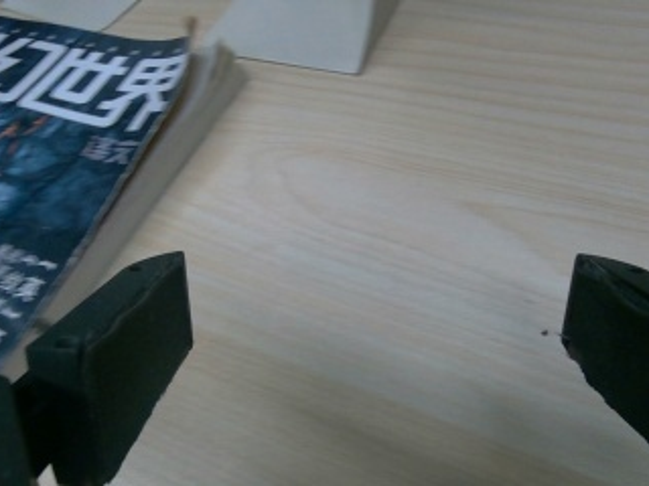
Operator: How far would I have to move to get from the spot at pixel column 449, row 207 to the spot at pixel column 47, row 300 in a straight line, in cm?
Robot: I'd say 13.8 centimeters.
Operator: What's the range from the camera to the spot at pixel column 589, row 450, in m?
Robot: The spot at pixel column 589, row 450 sits about 0.110 meters away.
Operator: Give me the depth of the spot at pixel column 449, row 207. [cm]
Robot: Roughly 15.3 centimeters from the viewpoint.
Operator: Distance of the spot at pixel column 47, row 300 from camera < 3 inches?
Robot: no
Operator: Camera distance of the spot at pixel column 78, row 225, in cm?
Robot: 15.8 centimeters or so.
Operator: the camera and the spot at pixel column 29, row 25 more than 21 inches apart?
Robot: no
